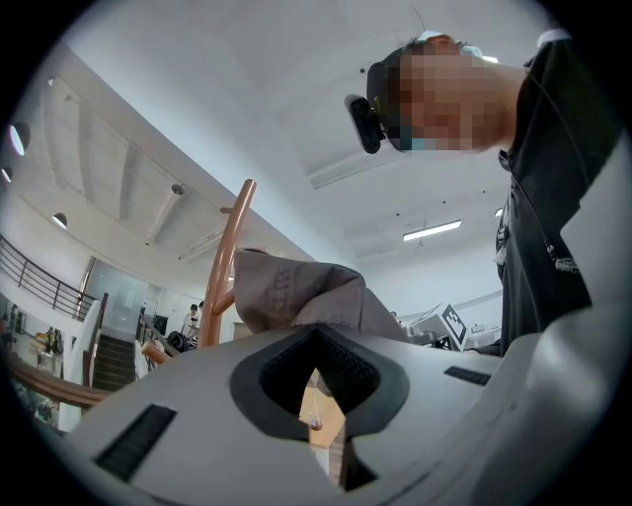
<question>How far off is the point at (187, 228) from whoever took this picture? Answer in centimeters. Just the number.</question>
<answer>320.2</answer>
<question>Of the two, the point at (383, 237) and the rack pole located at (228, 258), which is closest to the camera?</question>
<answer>rack pole located at (228, 258)</answer>
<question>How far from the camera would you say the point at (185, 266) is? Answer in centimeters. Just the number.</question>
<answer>454.1</answer>
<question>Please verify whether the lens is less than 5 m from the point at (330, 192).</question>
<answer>Yes.</answer>
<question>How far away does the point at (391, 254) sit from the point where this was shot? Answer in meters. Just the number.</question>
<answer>3.884</answer>
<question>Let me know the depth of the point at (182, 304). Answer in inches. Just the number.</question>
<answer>160.0</answer>
